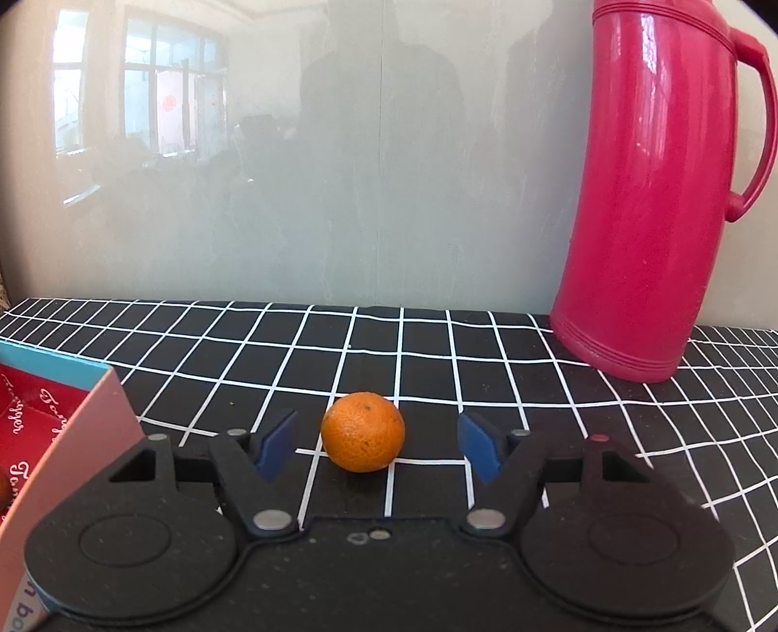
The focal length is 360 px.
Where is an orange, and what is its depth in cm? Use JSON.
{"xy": [363, 429], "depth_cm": 14.9}
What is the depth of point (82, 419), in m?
0.110
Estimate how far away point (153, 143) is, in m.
0.275
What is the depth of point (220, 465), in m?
0.072
